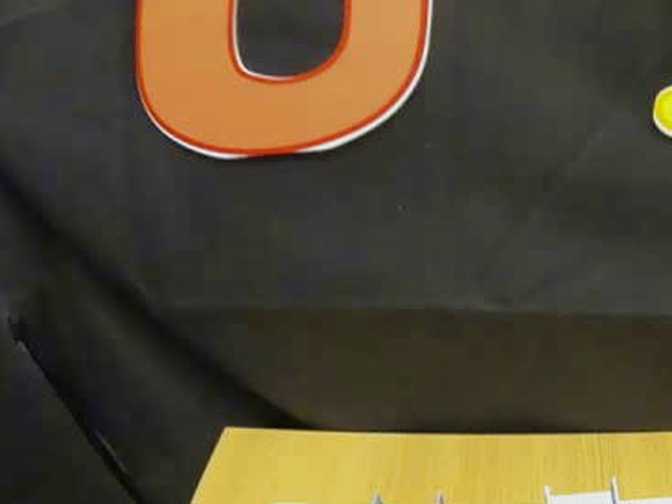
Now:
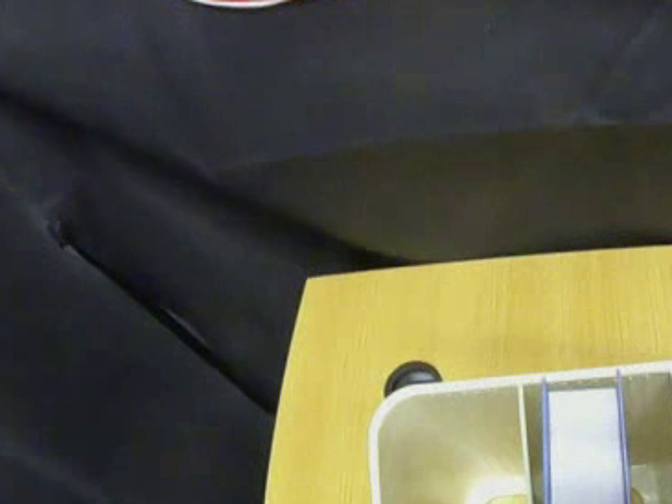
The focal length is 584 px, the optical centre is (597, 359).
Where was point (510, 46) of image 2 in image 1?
[415, 232]
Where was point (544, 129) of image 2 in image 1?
[439, 311]
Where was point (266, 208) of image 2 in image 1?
[197, 353]
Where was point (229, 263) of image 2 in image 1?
[156, 398]
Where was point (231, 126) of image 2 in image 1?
[180, 266]
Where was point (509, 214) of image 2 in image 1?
[405, 389]
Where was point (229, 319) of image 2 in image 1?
[147, 450]
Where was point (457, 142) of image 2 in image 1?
[364, 315]
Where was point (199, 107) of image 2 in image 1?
[158, 242]
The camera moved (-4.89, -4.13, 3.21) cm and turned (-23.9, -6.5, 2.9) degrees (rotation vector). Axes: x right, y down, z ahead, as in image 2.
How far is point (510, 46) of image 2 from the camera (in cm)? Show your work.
Match in image 1: (415, 232)
Lens distortion: too large to triangulate
Estimated depth ≈ 33.5 cm
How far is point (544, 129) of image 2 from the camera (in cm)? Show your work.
Match in image 1: (439, 311)
Lens distortion: too large to triangulate
Estimated depth ≈ 40.8 cm
